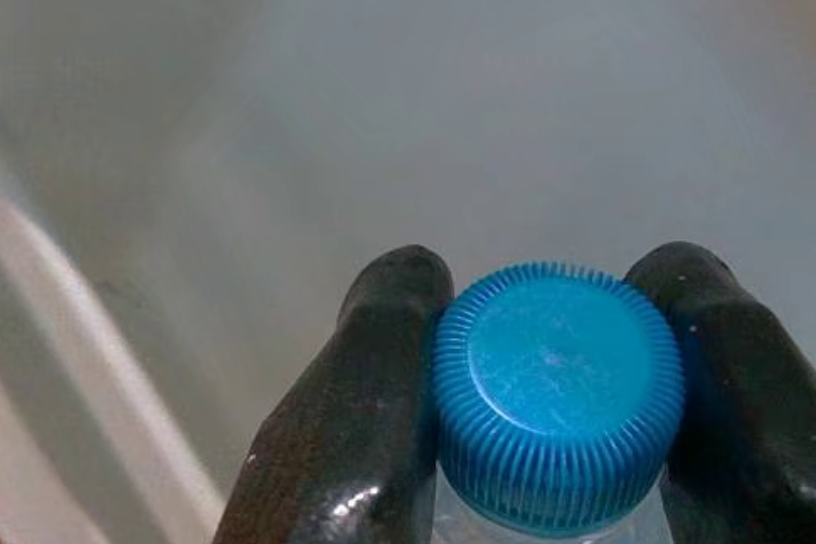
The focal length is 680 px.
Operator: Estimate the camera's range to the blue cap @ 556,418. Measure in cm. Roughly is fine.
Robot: 7
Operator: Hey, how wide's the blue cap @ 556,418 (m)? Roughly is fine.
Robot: 0.03
